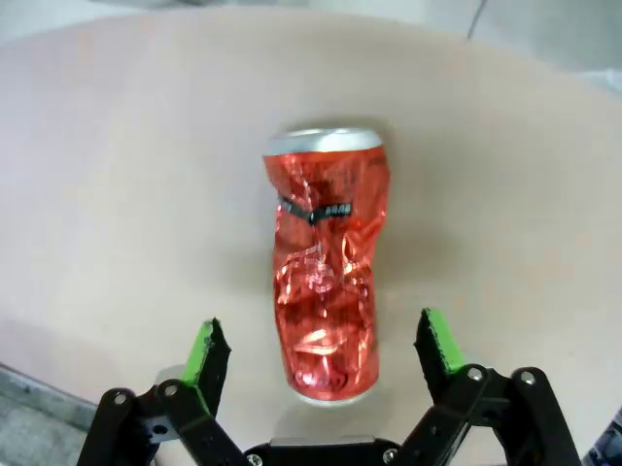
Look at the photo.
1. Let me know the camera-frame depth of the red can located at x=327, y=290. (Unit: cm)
14.3
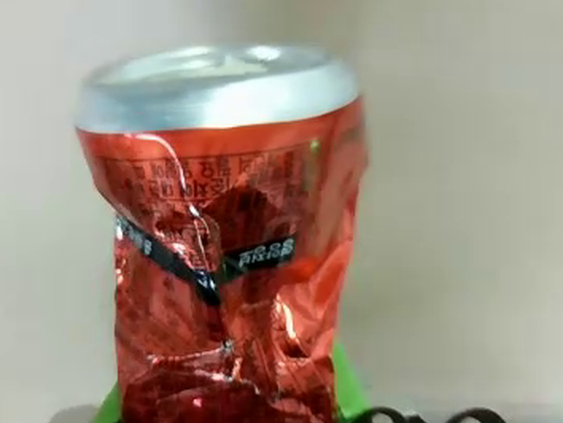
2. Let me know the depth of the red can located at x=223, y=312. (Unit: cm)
11.1
